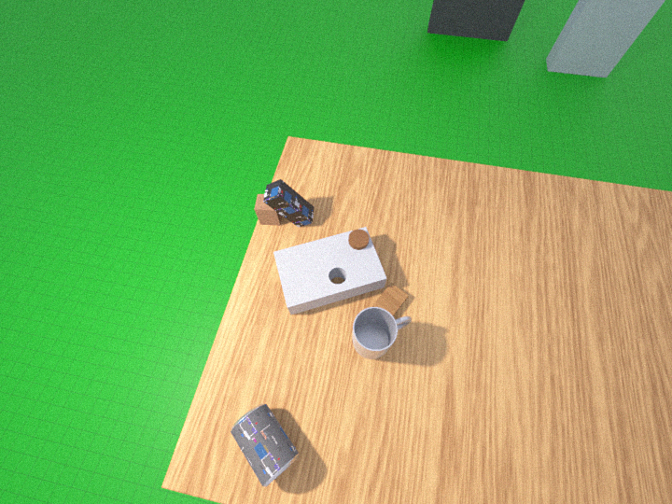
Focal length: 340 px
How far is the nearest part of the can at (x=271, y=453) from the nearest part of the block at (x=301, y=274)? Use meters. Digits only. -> 0.179
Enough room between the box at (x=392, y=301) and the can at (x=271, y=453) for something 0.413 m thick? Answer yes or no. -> No
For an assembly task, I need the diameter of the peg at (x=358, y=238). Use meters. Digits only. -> 0.045
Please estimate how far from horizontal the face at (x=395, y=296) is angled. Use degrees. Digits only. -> 0
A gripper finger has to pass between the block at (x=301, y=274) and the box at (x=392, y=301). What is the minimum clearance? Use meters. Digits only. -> 0.007
